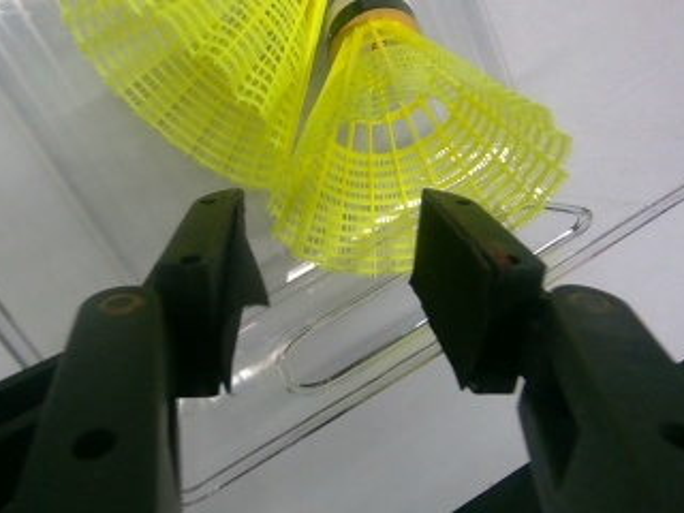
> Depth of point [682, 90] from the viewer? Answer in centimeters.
Around 19.8 cm.
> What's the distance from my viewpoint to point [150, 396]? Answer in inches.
Depth: 2.2 in.
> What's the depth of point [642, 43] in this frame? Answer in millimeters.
Looks like 188 mm.
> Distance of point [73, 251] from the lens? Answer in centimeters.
Looks like 14.4 cm.
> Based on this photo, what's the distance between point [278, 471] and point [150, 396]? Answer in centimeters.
Approximately 14.3 cm.
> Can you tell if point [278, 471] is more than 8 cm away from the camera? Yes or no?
Yes.
